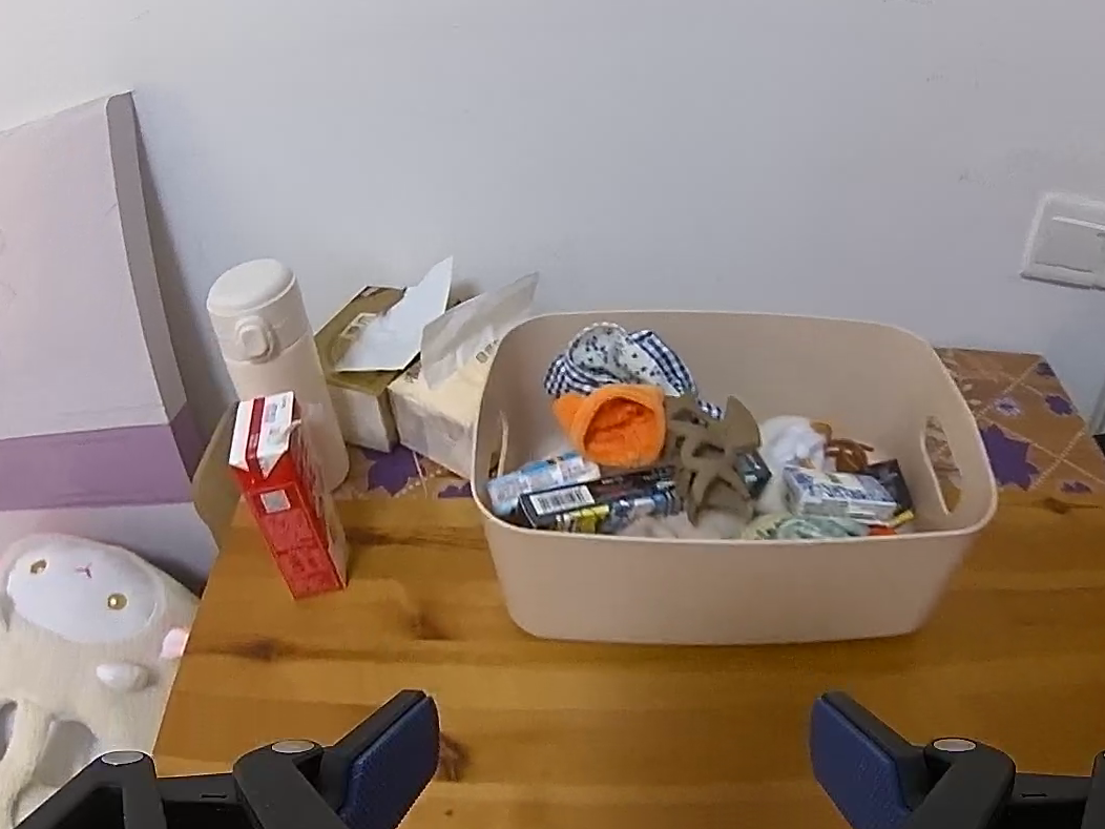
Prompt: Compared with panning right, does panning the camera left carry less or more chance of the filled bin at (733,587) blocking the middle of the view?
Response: Less.

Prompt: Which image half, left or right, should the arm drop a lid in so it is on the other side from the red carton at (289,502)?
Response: Right.

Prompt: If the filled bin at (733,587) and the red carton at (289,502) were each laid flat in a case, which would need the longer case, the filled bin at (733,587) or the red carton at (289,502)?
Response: The filled bin.

